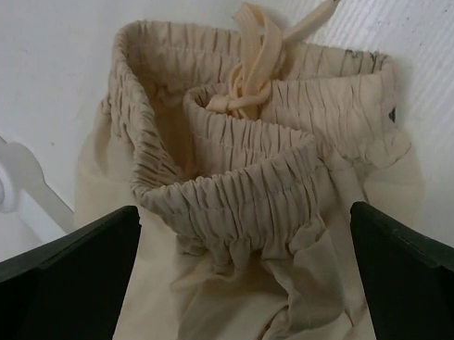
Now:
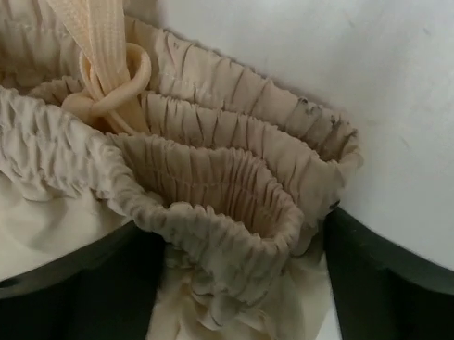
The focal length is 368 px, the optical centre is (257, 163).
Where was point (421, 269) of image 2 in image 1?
on the gripper
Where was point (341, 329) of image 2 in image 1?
on the gripper
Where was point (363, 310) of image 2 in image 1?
on the gripper
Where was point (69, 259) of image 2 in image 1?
on the gripper
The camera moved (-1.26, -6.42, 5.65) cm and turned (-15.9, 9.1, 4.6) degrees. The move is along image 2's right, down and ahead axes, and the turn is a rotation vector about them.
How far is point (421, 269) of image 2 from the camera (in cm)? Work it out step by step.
Match in image 1: it moves with the camera, so can't triangulate
Depth by eye ≈ 8.0 cm
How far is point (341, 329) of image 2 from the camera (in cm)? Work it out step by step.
Match in image 1: it moves with the camera, so can't triangulate
Depth by eye ≈ 11.7 cm
